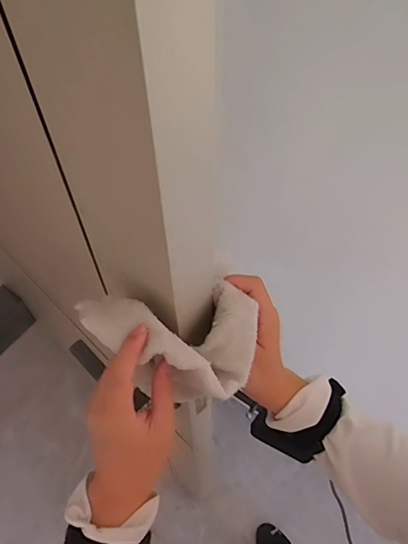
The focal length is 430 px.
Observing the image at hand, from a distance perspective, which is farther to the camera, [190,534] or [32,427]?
[32,427]

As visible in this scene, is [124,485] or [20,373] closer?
[124,485]

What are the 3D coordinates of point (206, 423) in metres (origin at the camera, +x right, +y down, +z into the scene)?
(0.007, 0.523, 1.482)

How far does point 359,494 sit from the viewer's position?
41.0cm

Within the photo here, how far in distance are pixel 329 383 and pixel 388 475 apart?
0.097m

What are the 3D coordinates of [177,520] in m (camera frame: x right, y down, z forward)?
(-0.081, 0.777, 1.344)

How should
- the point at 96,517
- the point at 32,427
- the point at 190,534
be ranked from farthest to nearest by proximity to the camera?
1. the point at 32,427
2. the point at 190,534
3. the point at 96,517

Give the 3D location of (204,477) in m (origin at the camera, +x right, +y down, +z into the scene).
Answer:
(0.001, 0.679, 1.420)

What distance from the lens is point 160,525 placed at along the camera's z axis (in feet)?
4.341

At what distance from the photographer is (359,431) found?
414mm

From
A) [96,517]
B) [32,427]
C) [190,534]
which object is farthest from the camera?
[32,427]

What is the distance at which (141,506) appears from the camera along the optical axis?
1.167 feet

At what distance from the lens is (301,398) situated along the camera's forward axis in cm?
42.5

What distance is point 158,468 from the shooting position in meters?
0.357

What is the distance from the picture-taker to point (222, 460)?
56.74 inches

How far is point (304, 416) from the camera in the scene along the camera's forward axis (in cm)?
42.0

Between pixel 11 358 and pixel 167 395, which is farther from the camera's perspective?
pixel 11 358

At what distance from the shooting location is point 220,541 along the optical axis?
4.378 feet

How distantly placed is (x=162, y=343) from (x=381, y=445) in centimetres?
23.9

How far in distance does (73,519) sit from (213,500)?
3.832ft

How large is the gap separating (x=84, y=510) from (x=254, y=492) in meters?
1.183

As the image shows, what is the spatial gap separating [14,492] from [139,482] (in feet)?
4.325
